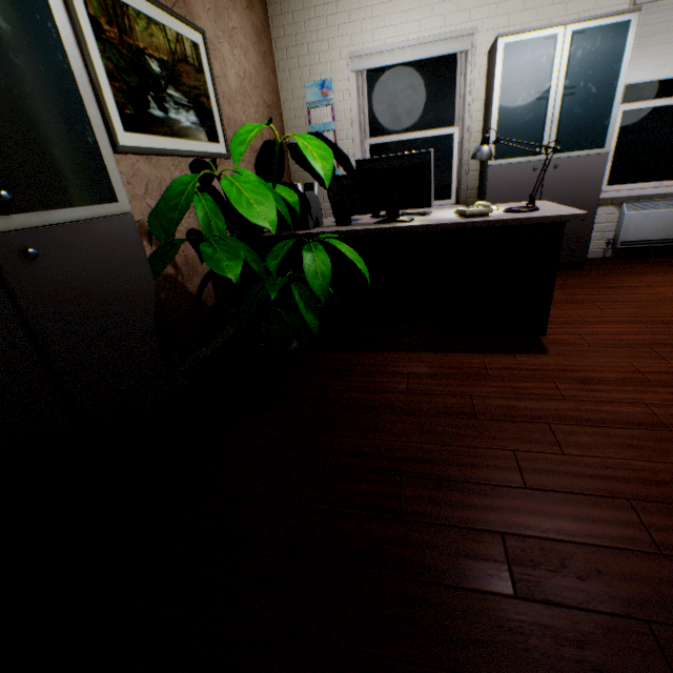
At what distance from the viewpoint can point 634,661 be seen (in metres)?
0.87

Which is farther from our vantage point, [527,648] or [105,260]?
[105,260]

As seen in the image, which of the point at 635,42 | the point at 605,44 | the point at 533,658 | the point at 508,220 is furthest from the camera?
the point at 635,42

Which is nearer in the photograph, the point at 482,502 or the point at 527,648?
the point at 527,648

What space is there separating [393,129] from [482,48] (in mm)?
1129

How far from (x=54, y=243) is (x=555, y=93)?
4096mm

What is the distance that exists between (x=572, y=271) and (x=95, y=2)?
4.47 metres

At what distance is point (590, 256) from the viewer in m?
4.10

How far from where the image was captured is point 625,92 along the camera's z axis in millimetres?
3549

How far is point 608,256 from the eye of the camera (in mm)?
4062

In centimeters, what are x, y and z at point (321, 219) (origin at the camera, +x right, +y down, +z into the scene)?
(-12, -90, 259)

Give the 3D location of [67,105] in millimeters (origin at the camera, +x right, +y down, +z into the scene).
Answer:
(-885, -760, 1108)

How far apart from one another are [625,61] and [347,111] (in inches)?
104

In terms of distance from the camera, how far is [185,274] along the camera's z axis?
2475mm

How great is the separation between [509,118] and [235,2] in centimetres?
280

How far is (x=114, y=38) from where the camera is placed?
6.16ft

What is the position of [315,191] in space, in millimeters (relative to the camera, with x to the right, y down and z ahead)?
(-152, -1075, 2502)

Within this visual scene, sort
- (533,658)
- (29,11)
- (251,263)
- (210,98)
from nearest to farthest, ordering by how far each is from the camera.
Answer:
(533,658)
(29,11)
(251,263)
(210,98)

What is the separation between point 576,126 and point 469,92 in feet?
3.80

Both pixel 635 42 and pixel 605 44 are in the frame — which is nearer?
pixel 605 44

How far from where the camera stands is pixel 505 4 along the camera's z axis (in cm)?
334

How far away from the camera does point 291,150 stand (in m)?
1.99

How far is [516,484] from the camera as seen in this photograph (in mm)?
1371
